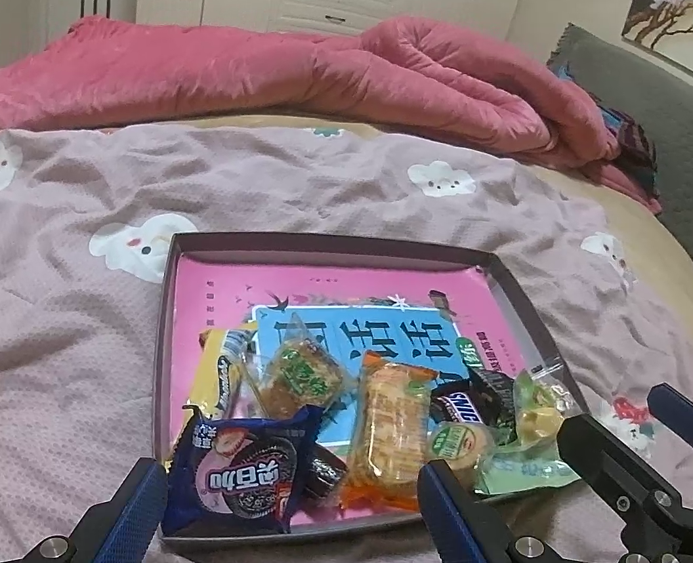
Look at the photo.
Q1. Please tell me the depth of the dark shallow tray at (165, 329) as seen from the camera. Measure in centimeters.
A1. 23.9 cm.

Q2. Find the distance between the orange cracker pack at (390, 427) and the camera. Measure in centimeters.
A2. 21.9 cm.

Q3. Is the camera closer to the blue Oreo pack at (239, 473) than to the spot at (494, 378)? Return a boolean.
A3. True

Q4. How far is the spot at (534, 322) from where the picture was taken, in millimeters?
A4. 338 mm.

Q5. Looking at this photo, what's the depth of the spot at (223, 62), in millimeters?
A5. 596 mm.

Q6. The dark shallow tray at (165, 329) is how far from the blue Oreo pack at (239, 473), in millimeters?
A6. 120 mm.

